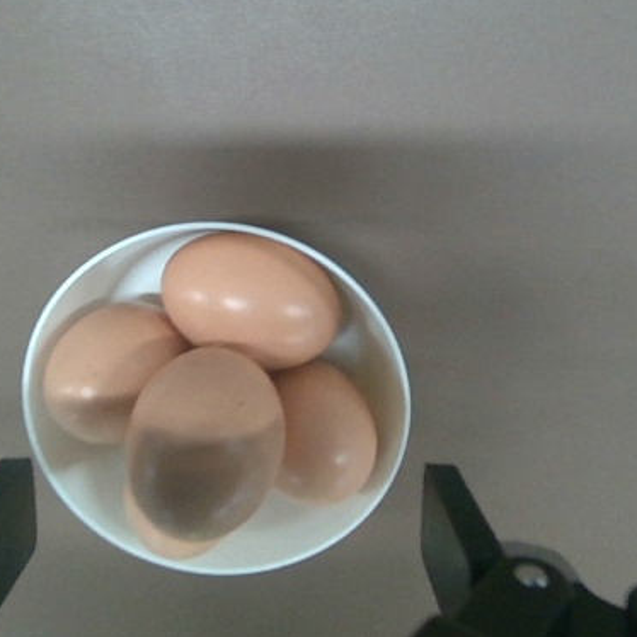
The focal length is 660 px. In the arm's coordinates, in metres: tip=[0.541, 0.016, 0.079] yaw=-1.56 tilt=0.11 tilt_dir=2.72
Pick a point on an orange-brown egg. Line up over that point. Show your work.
Orange-brown egg: at (249, 295)
Spot straight below the gripper: (237, 462)
Error right in the picture ~ 0.001 m
Error up in the picture ~ 0.034 m
Picture right, in the arm's axes = (cos(yaw), sin(yaw)) = (cos(-1.56), sin(-1.56)) = (0.011, -1.000)
Picture up, in the arm's axes = (-sin(yaw), cos(yaw)) = (1.000, 0.011)
Move = error right * picture right + error up * picture up = 0.001 * (0.011, -1.000) + 0.034 * (1.000, 0.011) = (0.034, -0.001) m
Target = tip + move = (0.541, 0.016) + (0.034, -0.001) = (0.575, 0.015) m
Distance to move = sqrt(0.034**2 + (-0.001)**2) = 0.034 m
Lined up before the move (within 0.02 m)? 0.034 >= 0.02, so no
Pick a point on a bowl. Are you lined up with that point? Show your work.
Bowl: at (286, 530)
Spot straight below the gripper: (237, 462)
Error right in the picture ~ 0.011 m
Error up in the picture ~ -0.047 m
Picture right, in the arm's axes = (cos(yaw), sin(yaw)) = (cos(-1.56), sin(-1.56)) = (0.011, -1.000)
Picture up, in the arm's axes = (-sin(yaw), cos(yaw)) = (1.000, 0.011)
Move = error right * picture right + error up * picture up = 0.011 * (0.011, -1.000) + (-0.047) * (1.000, 0.011) = (-0.047, -0.012) m
Target = tip + move = (0.541, 0.016) + (-0.047, -0.012) = (0.494, 0.004) m
Distance to move = sqrt((-0.047)**2 + (-0.012)**2) = 0.049 m
Lined up (within 0.02 m)? 0.049 >= 0.02, so no
